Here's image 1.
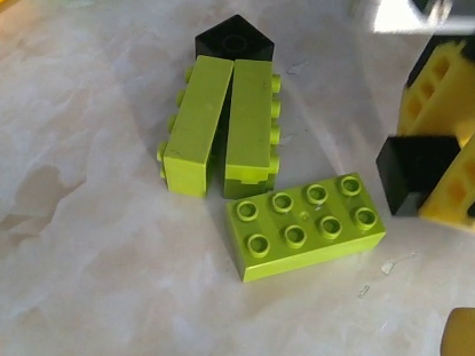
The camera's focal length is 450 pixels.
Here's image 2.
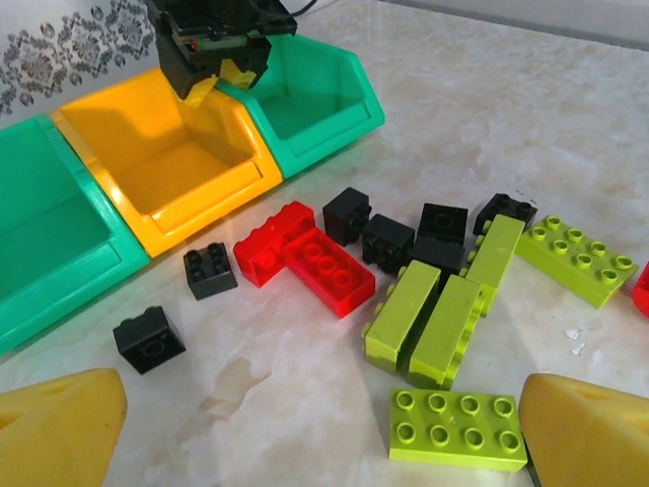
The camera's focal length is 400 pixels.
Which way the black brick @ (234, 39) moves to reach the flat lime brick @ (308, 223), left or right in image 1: right.
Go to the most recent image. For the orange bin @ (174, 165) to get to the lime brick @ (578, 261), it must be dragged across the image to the right.
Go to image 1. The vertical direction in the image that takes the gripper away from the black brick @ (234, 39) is down.
